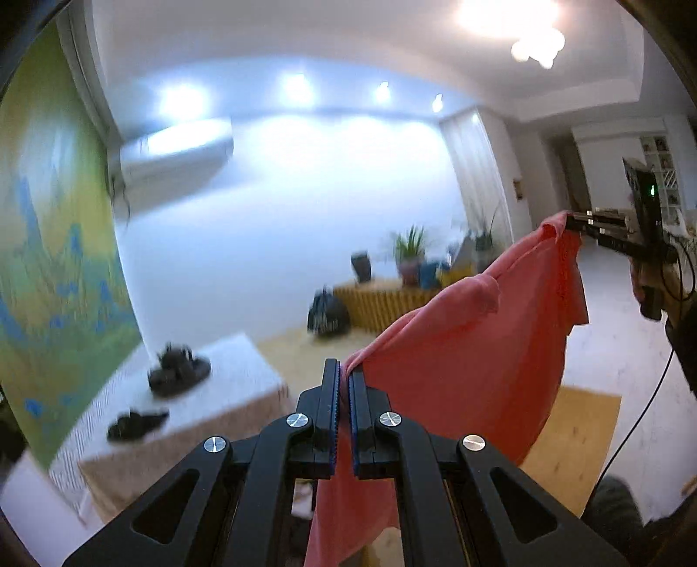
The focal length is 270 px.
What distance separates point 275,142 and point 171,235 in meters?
1.10

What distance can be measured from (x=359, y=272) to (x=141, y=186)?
1.71 metres

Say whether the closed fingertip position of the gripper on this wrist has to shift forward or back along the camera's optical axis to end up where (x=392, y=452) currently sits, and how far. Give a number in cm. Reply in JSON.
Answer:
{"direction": "back", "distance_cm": 6.8}

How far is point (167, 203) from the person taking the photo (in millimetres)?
1511

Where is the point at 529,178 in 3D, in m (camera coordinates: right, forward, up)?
(2.754, 2.964, 1.682)

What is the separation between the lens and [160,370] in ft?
2.17

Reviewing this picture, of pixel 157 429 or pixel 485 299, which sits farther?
pixel 157 429

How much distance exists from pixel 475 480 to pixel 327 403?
0.170 feet

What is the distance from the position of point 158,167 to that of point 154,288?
2.869 ft

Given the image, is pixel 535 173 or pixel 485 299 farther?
pixel 535 173

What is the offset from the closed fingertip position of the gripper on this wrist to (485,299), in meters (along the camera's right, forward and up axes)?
(0.078, 0.001, 0.030)

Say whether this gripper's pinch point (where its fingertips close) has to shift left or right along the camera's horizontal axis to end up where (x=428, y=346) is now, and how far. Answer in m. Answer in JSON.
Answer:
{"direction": "right", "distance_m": 0.042}

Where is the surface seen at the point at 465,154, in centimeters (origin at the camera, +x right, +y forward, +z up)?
(151.3, 273.0, 171.3)

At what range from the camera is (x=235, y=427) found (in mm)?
546

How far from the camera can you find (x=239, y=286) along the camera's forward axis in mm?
1831

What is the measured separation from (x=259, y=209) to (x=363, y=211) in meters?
0.94

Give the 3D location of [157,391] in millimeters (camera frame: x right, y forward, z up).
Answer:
(-569, 617, -306)

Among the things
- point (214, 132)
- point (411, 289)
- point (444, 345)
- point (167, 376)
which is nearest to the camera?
point (444, 345)

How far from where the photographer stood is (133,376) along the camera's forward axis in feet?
2.72

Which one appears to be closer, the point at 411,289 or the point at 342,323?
the point at 411,289

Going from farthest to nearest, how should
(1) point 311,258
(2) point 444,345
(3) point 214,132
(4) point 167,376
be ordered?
(1) point 311,258 → (3) point 214,132 → (4) point 167,376 → (2) point 444,345

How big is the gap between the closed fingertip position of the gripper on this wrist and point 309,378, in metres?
1.11

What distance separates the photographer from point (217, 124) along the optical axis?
59.12 inches

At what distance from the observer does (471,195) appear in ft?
9.45

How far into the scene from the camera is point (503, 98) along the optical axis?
8.250 feet

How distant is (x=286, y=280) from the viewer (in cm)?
201.0

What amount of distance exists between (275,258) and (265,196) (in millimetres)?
490
